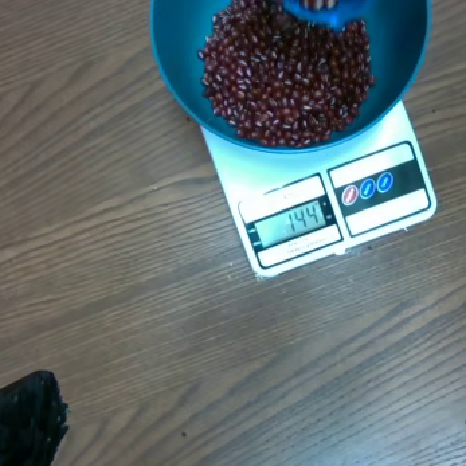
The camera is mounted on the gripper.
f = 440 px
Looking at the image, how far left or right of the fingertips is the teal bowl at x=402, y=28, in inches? 3.3 in right.
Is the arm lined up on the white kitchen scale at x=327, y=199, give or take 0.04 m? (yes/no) No.
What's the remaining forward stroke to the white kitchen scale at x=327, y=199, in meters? 0.247 m.
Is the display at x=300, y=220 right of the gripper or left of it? Right.
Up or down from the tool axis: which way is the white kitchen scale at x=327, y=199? Down.
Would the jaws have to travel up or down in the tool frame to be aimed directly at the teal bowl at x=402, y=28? Up.
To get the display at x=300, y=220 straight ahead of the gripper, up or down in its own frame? Down.
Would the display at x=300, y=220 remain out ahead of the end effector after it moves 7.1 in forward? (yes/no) Yes.
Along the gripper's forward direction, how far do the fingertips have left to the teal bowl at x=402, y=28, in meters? 0.250 m.
